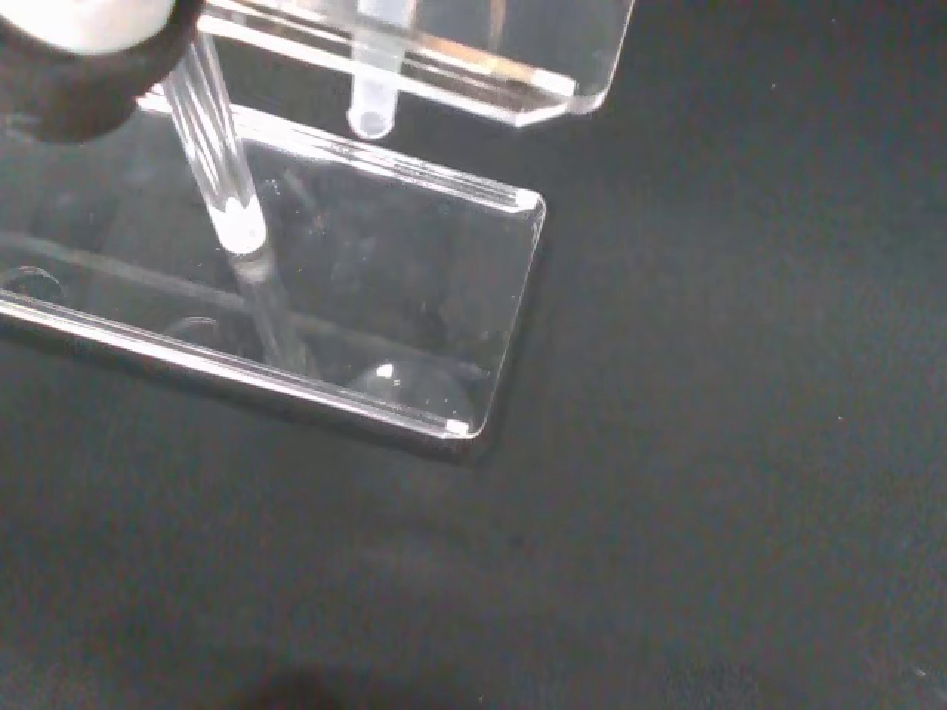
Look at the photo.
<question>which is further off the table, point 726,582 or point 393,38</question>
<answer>point 393,38</answer>
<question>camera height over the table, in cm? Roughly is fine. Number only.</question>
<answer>29</answer>
